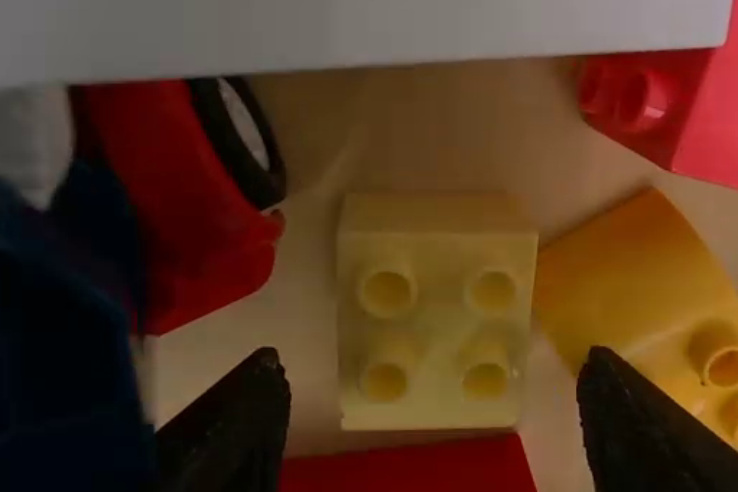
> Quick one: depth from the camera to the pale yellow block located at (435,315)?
9.2 cm.
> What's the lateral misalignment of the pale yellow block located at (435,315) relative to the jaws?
Right 0.1 cm.
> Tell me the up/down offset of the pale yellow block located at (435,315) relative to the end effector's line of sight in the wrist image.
Up 1.2 cm.
